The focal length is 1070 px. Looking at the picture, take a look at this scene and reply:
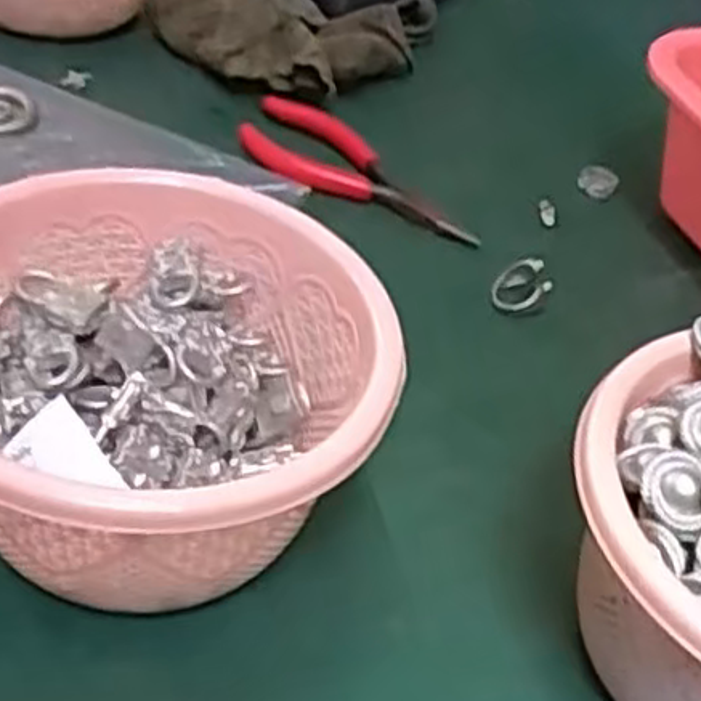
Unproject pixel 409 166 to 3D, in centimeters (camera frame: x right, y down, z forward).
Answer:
(3.0, -9.2, 56.3)

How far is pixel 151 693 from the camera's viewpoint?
0.316 metres

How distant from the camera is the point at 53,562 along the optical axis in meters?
0.298

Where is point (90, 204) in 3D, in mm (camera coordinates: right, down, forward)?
(-87, -48, 365)

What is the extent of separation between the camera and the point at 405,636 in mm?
350

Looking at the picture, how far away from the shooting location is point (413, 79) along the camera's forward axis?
2.087 ft

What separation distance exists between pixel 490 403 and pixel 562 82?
0.239m

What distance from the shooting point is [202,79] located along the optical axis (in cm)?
57.6

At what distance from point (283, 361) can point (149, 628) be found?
104mm

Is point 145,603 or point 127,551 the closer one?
point 127,551

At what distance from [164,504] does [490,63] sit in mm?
443

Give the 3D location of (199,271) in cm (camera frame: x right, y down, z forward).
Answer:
(-5.1, -2.6, 36.8)

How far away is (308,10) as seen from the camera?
1.918 feet

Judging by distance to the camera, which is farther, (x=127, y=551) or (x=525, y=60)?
(x=525, y=60)

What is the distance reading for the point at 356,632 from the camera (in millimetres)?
346

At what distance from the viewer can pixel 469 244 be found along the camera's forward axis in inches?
20.30

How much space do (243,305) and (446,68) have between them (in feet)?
1.056

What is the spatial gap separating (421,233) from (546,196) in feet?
0.246

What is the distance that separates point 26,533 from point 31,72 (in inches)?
13.08

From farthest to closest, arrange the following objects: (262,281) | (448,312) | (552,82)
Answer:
(552,82)
(448,312)
(262,281)

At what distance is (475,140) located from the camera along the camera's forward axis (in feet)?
1.892

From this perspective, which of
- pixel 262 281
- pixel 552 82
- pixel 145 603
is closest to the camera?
pixel 145 603

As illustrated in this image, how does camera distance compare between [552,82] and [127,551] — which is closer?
[127,551]
